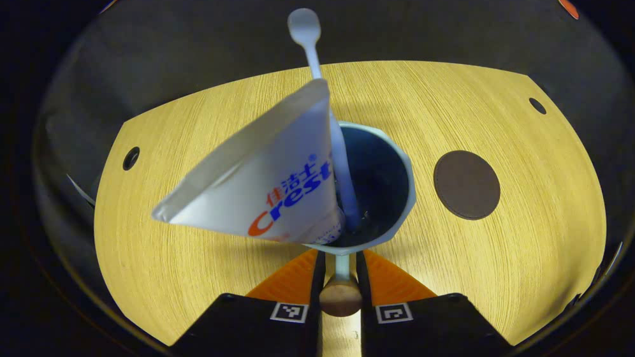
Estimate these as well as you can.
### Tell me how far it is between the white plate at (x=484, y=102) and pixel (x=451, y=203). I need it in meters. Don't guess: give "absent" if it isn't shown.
absent

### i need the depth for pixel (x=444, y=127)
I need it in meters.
0.293 m

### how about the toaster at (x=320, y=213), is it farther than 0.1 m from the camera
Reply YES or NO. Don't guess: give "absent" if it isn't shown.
absent

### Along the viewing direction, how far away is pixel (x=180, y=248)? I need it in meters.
0.261 m

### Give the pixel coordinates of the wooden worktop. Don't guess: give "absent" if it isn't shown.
(x=183, y=261)

